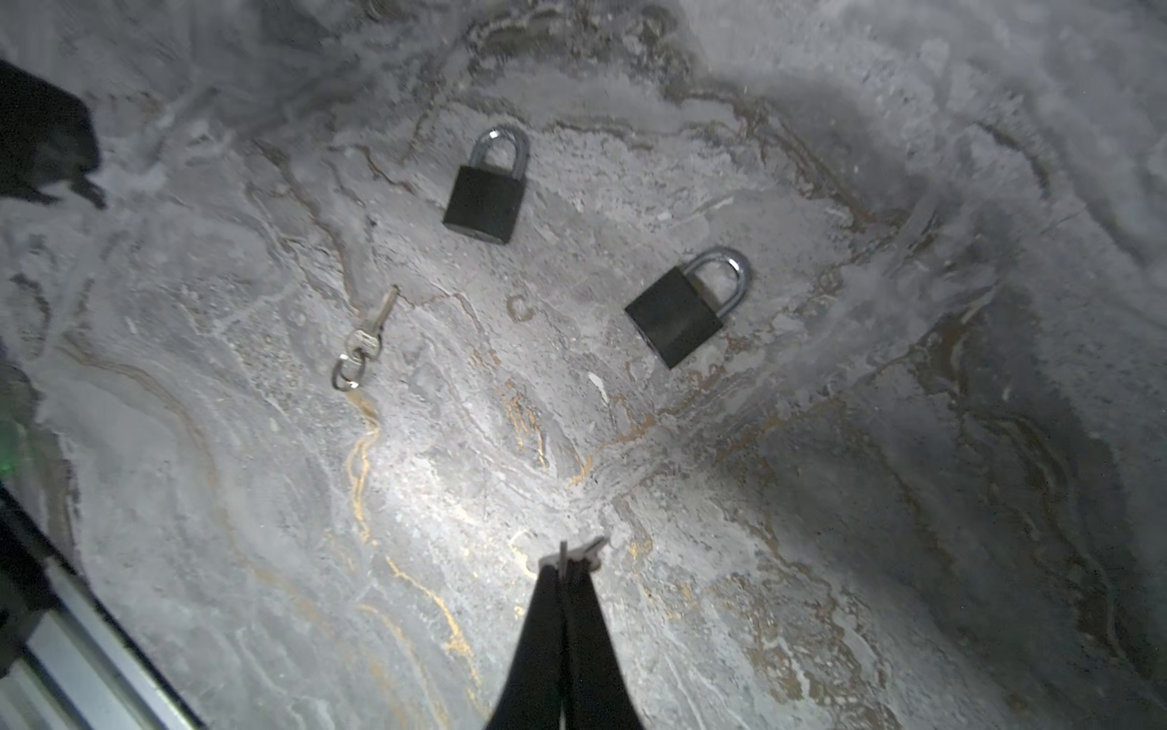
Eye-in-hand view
The longest side of the padlock at pixel column 670, row 312 is approximately 0.053 m.
Width-wise, the padlock at pixel column 670, row 312 comes in at 0.031 m.
Straight-line distance, the padlock at pixel column 670, row 312 to the key at pixel column 362, row 340: 0.148 m.
